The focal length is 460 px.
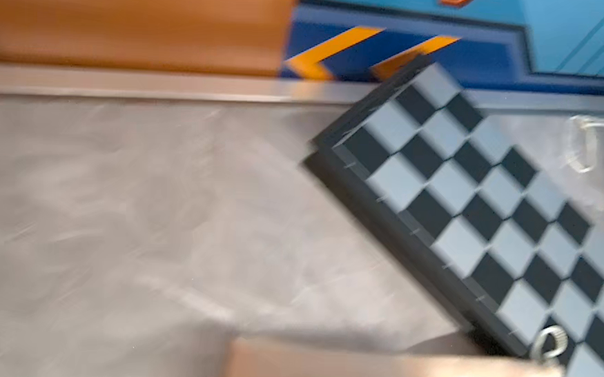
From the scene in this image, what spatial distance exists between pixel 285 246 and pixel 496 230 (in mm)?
175

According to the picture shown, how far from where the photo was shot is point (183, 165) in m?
0.385

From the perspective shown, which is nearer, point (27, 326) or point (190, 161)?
point (27, 326)

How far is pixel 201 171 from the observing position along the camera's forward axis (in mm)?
387

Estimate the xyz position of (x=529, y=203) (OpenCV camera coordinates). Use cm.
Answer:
(20.5, 1.3, 38.7)

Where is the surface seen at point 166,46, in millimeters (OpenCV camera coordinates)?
(-103, -108, 418)

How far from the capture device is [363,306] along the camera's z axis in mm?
364

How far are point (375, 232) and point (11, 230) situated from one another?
0.239 meters

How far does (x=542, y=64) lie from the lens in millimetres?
486

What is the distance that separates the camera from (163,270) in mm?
352

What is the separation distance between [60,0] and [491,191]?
0.347m

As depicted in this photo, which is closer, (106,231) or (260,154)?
(106,231)

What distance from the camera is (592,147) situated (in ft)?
1.596

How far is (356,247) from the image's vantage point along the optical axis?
38.3 cm

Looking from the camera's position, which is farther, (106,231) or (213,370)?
(106,231)

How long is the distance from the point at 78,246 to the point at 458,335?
11.00 inches

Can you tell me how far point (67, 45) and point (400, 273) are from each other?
0.305 m

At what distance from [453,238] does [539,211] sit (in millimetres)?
99

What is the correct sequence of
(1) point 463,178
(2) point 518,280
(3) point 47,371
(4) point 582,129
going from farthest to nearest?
(4) point 582,129, (1) point 463,178, (2) point 518,280, (3) point 47,371

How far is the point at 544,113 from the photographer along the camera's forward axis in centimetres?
49.1

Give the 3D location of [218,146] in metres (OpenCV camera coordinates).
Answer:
(-0.061, -0.031, 0.398)

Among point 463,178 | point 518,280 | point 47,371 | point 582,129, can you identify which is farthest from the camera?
point 582,129

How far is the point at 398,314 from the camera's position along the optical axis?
1.199 ft
